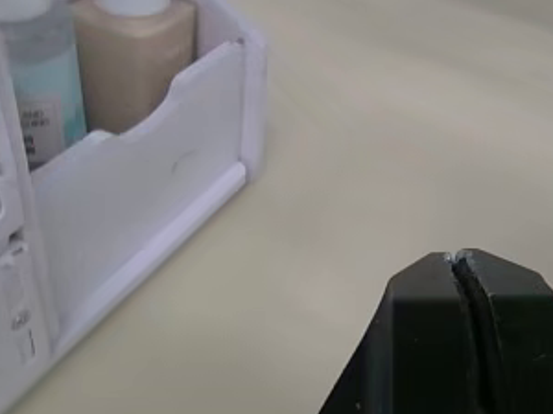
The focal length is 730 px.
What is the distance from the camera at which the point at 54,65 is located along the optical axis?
218 mm

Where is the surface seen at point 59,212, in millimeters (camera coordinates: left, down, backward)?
(60, 1, -214)

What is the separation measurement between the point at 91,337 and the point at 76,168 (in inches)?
2.48

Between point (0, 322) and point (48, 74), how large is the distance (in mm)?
70

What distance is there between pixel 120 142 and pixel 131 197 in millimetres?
22

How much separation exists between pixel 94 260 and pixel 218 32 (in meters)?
0.096

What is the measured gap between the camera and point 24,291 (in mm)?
205

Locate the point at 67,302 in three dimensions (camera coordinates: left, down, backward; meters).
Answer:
(0.062, 0.029, -0.231)

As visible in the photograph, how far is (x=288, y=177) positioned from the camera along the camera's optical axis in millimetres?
319

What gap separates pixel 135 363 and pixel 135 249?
0.039 meters

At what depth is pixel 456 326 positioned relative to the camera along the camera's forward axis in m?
0.071

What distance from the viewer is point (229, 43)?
0.874 feet

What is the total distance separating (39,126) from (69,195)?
0.080 feet

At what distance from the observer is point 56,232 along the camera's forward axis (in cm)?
21.5

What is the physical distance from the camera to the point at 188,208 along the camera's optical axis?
0.277 meters

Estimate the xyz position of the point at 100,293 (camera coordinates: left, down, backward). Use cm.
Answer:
(5.5, 2.7, -24.4)

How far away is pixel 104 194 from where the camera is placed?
9.01 inches

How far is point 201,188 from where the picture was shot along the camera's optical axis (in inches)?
11.07
